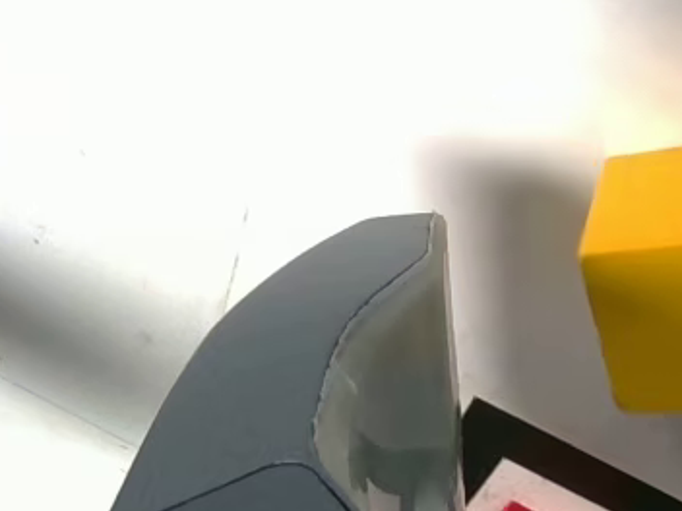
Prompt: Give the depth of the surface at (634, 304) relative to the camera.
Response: approx. 13.4 cm

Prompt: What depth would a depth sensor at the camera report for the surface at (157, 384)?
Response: approx. 27.3 cm

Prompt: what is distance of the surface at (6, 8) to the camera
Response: approx. 20.7 cm

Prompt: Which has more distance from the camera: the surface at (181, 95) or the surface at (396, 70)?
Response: the surface at (181, 95)

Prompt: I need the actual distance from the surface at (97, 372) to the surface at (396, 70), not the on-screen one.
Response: approx. 17.0 cm

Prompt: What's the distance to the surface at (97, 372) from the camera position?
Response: approx. 28.2 cm

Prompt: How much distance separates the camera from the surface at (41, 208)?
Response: approx. 24.4 cm

